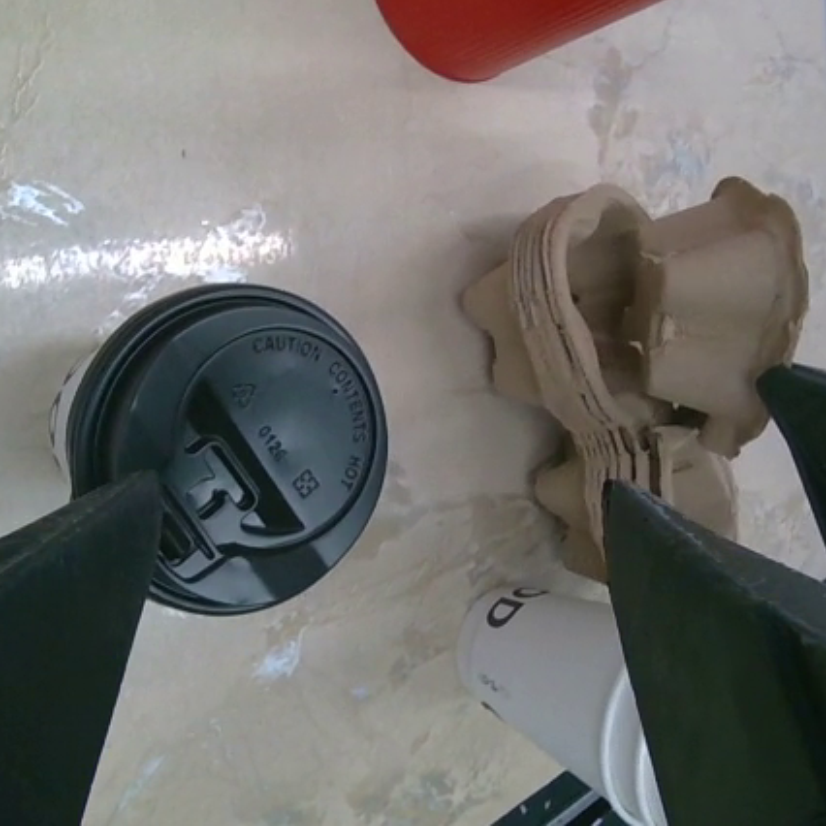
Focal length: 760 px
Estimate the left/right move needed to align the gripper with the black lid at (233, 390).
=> 4 cm to the left to line up with the black lid at (233, 390).
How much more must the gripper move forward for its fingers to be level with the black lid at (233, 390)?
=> 4 cm along the approach axis.
